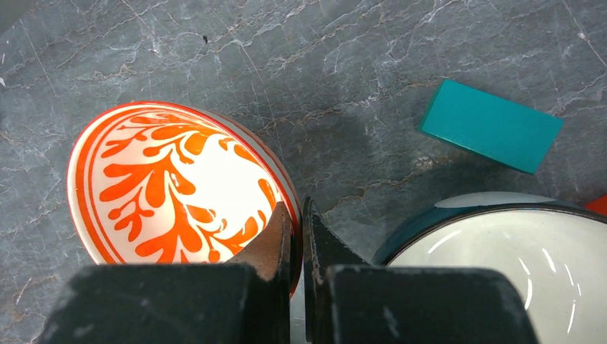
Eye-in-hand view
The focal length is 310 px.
Input: Would you mind estimating how wide the teal block is? Roughly is fine.
Output: 24 mm.
Input: How long do you think the teal block is? Roughly is fine.
Output: 51 mm.
Input: farther from camera: the teal block or the red-orange leaf-patterned bowl?
Output: The red-orange leaf-patterned bowl.
Input: How much distance lies between the teal block at (489, 125) and the red-orange leaf-patterned bowl at (180, 182), point to point? Roughly is fine.
Output: 157 mm.
